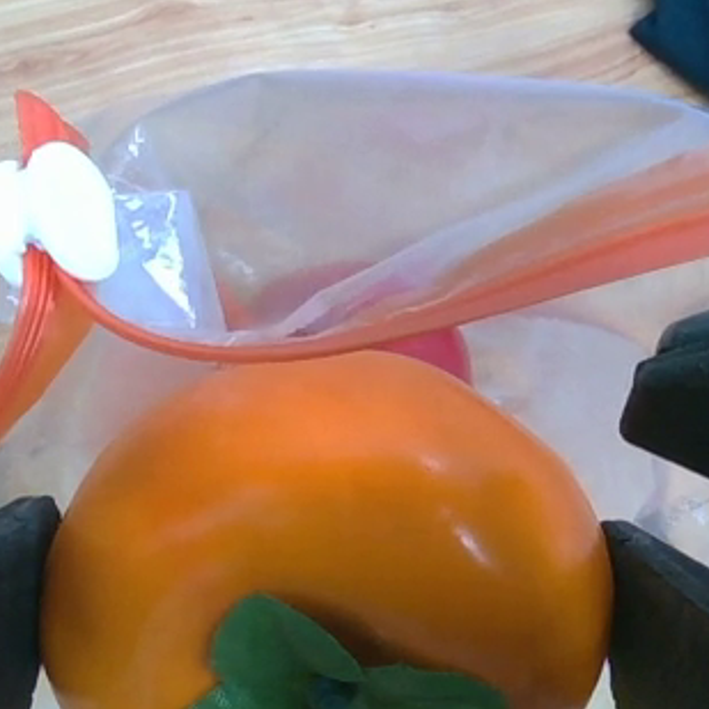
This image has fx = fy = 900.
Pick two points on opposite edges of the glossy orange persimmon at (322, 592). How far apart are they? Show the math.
Real size ≈ 8.0 cm
Edges: (42, 625), (607, 559)
Size in pixels = √((607 - 42)² + (625 - 559)²) = 569 px
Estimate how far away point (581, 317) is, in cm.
38.0
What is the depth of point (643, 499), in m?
0.37
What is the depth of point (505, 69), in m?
0.40
